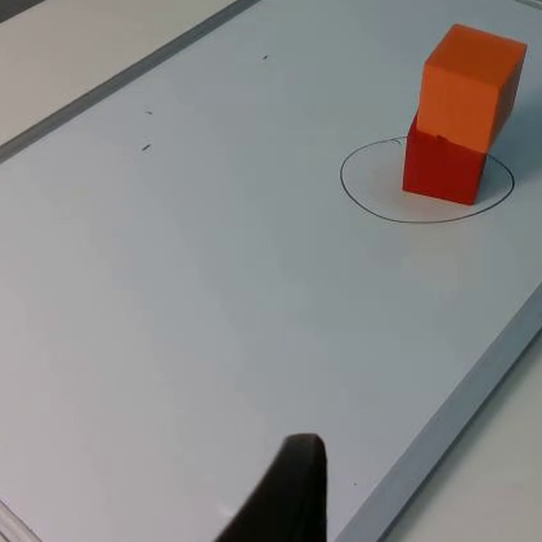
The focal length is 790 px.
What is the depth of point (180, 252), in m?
0.509
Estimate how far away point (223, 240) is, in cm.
51.6
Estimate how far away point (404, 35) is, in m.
0.674
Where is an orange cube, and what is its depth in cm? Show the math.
Location: (469, 83)
Opposite edges: (452, 142), (484, 32)
Size in the image = sqrt((484 - 452)**2 + (142 - 32)**2) = 115 px
True size ~ 7.0 cm
Distance from the camera = focal length * true size / size in the image = 790 * 7.0 / 115 = 48.1 cm
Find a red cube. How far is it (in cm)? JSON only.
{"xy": [443, 170], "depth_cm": 51.7}
